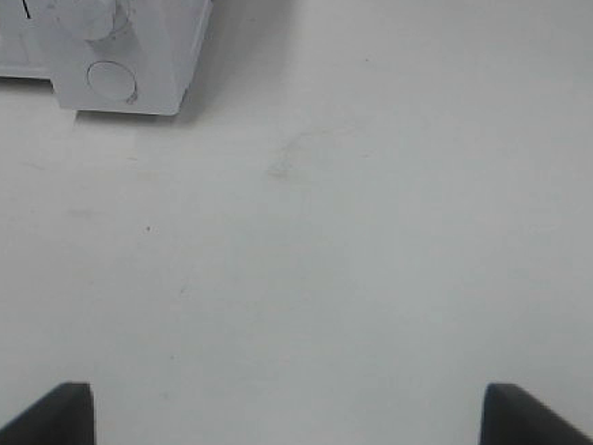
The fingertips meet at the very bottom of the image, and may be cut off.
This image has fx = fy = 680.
Q: Estimate depth: the microwave at x=128, y=33. Tell me briefly.
A: 462 millimetres or so.
Q: Is the microwave at x=128, y=33 left or right of the gripper, and by how much? Tell me briefly.
A: That's 101 millimetres left.
Q: In the wrist image, what vertical offset does the microwave at x=128, y=33 have from the end effector's pointing axis? Tell me briefly.
A: It's 47 millimetres up.
